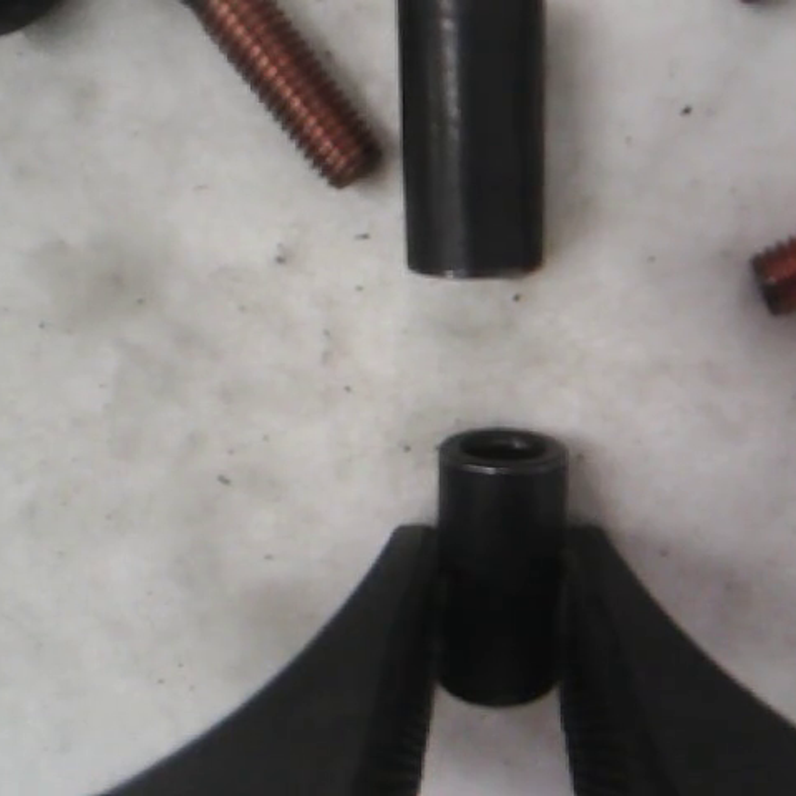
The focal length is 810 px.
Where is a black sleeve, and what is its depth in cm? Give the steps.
Location: (503, 473)
Edge pixels: (496, 703), (504, 428)
Apparent size = sqrt((504 - 496)**2 + (703 - 428)**2) = 275 px
Physical size ~ 3.6 cm
Depth = focal length * physical size / apparent size = 810 * 3.6 / 275 = 10.6 cm
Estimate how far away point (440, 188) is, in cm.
9.6
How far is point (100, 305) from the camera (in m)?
0.123
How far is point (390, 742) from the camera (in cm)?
7.4
